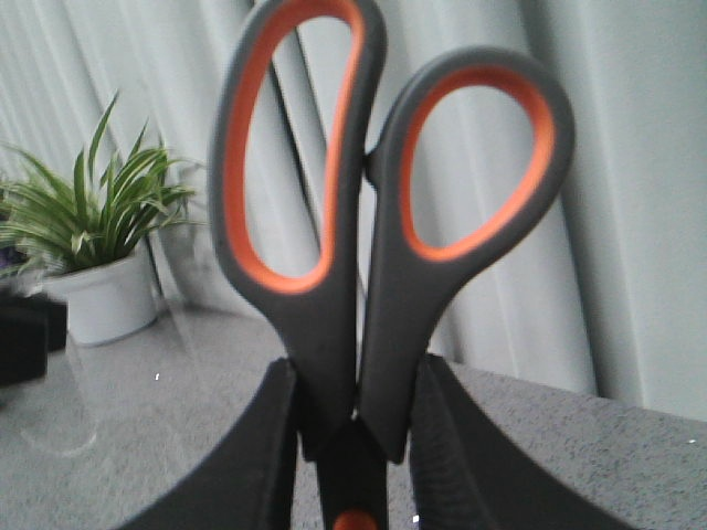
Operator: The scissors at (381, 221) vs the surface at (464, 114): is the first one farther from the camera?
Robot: No
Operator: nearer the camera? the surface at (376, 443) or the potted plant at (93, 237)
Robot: surface at (376, 443)
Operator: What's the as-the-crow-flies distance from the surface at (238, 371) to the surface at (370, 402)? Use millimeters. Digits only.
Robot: 619
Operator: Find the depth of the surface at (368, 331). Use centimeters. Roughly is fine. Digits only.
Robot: 11
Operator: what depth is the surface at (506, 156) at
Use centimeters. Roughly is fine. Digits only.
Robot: 46
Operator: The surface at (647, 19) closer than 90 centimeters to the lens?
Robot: Yes
